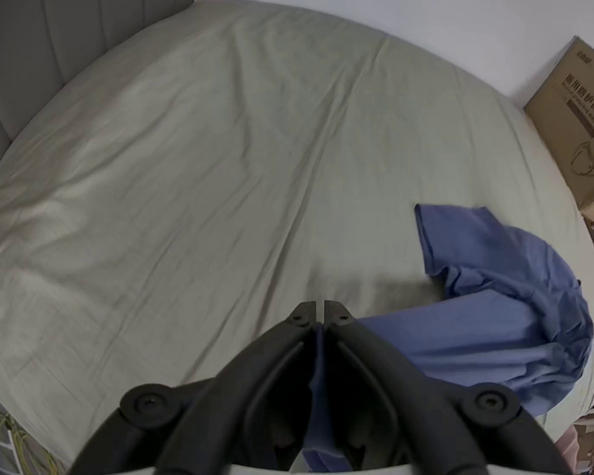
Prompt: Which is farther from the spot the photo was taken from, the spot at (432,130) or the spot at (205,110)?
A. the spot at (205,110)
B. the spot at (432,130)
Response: B

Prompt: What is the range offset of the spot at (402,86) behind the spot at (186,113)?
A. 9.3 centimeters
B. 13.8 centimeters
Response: B

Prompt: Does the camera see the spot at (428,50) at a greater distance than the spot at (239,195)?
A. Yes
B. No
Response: A

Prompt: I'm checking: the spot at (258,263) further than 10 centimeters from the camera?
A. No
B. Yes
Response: B

